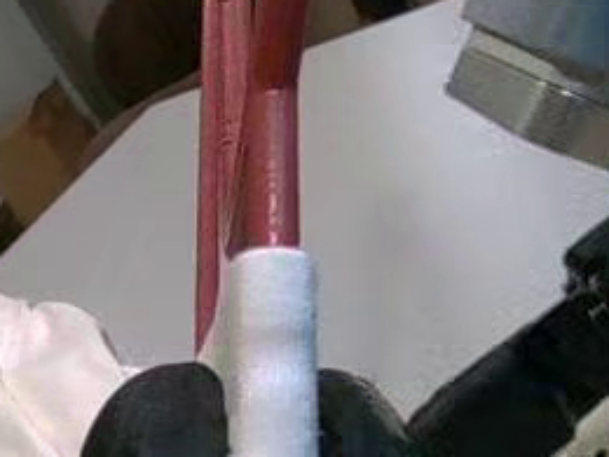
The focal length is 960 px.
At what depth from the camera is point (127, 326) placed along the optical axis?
54.7 centimetres

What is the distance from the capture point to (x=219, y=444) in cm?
7.3

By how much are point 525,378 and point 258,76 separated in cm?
17.0

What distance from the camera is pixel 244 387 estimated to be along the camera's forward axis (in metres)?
0.076

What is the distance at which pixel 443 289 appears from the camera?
0.421 meters

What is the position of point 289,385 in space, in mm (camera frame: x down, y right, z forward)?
(13, -1, 75)

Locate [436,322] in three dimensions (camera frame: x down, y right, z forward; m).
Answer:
(0.039, 0.053, 0.401)

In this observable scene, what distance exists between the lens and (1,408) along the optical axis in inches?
19.40

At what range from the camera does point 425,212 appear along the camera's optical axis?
1.594 ft

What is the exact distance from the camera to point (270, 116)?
0.284ft

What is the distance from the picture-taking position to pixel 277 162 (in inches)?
3.37

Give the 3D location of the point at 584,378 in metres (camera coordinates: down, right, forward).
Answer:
(0.036, 0.066, 0.234)

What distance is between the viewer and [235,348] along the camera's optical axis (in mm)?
78
